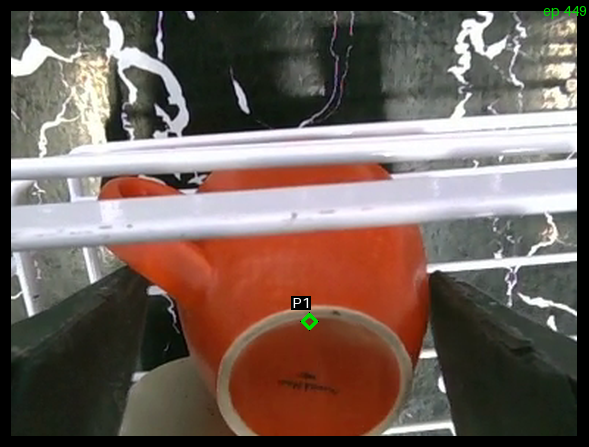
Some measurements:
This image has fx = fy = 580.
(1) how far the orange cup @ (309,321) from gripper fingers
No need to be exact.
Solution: around 5 centimetres
